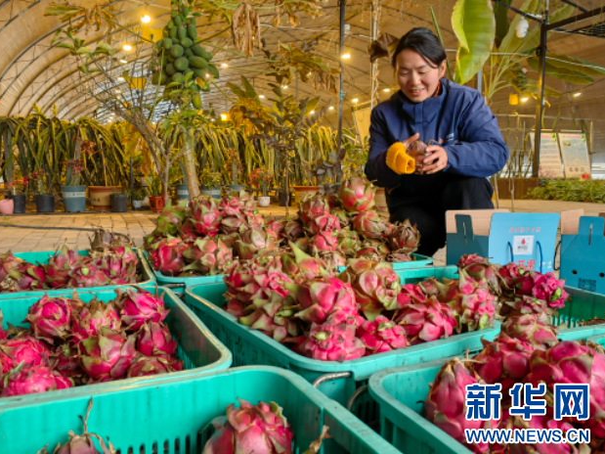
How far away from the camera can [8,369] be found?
2.18 ft

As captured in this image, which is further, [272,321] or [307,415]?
[272,321]

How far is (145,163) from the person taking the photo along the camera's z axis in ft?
14.6

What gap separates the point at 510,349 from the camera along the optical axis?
639 mm

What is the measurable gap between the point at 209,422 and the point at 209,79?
336cm

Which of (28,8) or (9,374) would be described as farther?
(28,8)

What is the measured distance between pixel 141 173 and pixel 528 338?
6502mm

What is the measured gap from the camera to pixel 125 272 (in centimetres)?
118

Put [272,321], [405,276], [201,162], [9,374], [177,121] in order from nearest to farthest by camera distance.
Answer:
[9,374], [272,321], [405,276], [177,121], [201,162]

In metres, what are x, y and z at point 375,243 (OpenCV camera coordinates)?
(0.24, 0.05, 1.52)

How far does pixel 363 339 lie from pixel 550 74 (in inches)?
264

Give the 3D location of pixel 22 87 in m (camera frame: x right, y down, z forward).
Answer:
(-7.72, -3.85, 12.54)

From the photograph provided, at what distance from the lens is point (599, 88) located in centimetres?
1218

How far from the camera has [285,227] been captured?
1620 millimetres

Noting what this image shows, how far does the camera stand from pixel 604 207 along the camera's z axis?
614cm

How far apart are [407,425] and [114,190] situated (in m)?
6.50

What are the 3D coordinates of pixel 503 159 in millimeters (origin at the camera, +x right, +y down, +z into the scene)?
(864, -288, 1956)

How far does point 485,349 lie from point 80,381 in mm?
650

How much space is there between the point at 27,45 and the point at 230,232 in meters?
11.5

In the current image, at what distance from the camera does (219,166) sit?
6892 mm

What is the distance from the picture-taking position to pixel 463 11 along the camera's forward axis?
131 inches

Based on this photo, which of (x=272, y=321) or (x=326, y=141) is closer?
(x=272, y=321)

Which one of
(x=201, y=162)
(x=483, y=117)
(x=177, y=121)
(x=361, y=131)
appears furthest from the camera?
(x=201, y=162)
